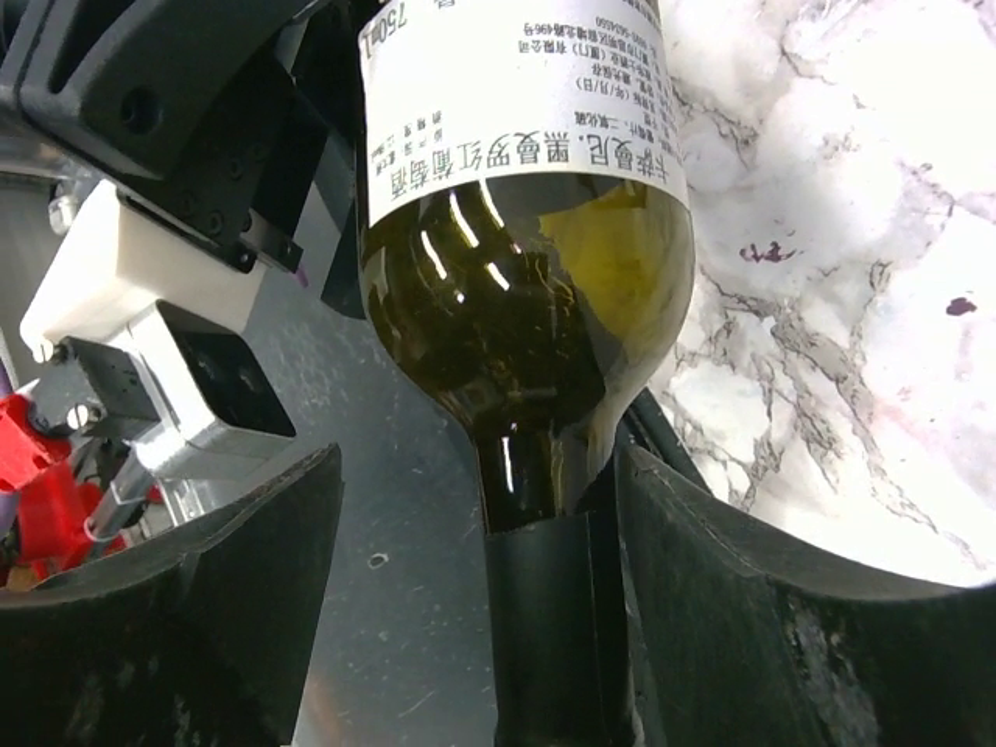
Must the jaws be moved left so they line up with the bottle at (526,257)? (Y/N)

N

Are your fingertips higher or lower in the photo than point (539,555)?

In the photo, the fingertips appear higher than point (539,555).

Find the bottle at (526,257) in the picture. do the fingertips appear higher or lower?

The fingertips are lower in the picture.

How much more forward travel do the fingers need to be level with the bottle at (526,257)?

Looks like 0.6 centimetres.

